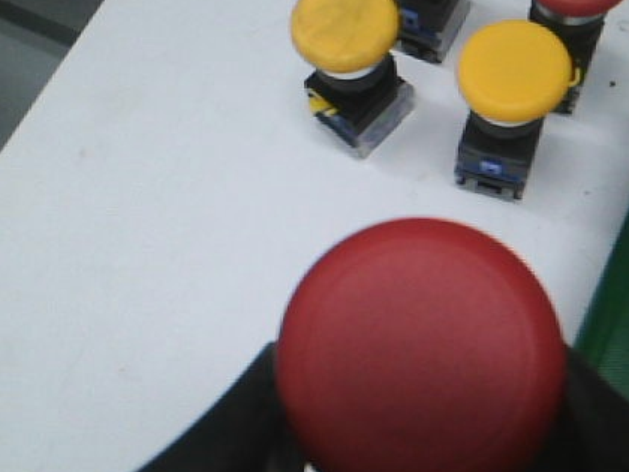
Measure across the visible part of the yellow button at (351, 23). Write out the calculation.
Physical span ≈ 3.7 cm
Opposite edges: (291, 23), (397, 23)
Span in pixels = 397 − 291 = 106 px
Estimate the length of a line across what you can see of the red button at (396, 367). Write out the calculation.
Physical span ≈ 3.9 cm
Opposite edges: (277, 367), (563, 367)
Span in pixels = 563 − 277 = 286 px
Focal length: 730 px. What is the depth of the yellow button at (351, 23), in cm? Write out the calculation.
Depth = focal length × physical span / span in pixels = 730 × 3.7 / 106 = 25.5 cm
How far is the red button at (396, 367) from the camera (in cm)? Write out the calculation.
Depth = focal length × physical span / span in pixels = 730 × 3.9 / 286 = 10.0 cm
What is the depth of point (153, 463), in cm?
8.2
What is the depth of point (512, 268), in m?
0.104
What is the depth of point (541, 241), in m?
0.300
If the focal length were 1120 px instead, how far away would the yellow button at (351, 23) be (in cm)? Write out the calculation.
Depth = focal length × physical span / span in pixels = 1120 × 3.7 / 106 = 39.1 cm
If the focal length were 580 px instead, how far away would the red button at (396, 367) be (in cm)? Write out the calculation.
Depth = focal length × physical span / span in pixels = 580 × 3.9 / 286 = 7.9 cm
